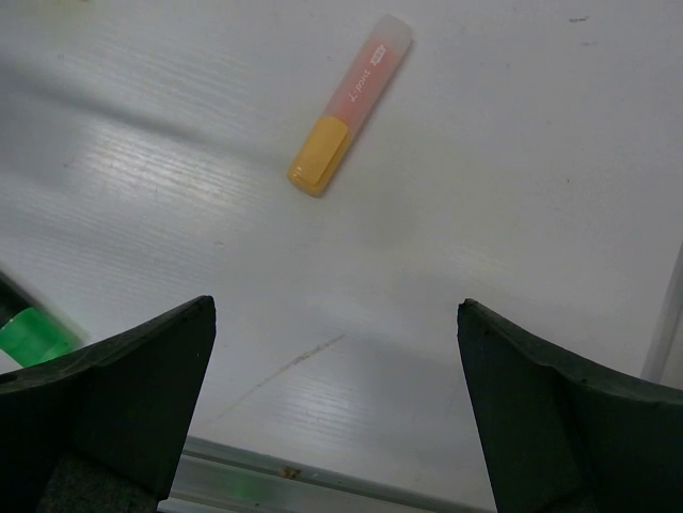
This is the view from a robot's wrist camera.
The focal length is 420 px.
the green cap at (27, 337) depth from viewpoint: 0.230 m
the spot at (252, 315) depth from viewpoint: 0.257 m
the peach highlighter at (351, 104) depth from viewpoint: 0.248 m
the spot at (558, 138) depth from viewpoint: 0.274 m
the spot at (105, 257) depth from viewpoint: 0.246 m
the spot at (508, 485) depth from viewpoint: 0.100 m
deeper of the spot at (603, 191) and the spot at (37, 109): the spot at (603, 191)
